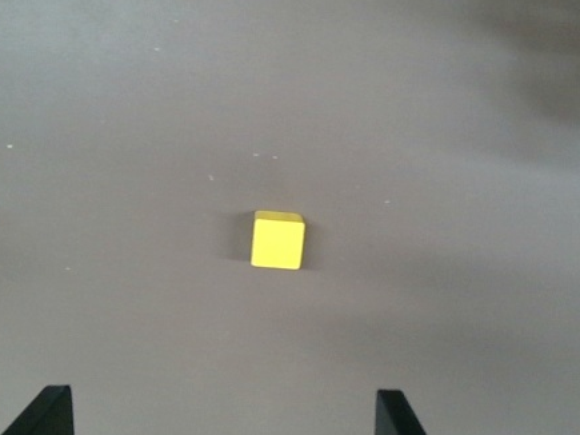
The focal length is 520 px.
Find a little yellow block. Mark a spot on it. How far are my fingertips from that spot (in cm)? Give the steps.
Where the fingertips would meet: pixel (229, 402), depth ≈ 16.4 cm
Little yellow block: pixel (279, 231), depth ≈ 52.5 cm
Ahead = object depth - fingertip depth = 52.5 - 16.4 = 36.1 cm
Right of the fingertips ≈ 2.7 cm
Down from the fingertips ≈ -4.2 cm
Straight-line distance = sqrt(ahead^2 + right^2 + down^2) = sqrt(36.1^2 + 2.7^2 + (-4.2)^2) = 36.4 cm
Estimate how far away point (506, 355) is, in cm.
60.0
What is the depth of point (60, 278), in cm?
58.7
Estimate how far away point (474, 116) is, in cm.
54.5
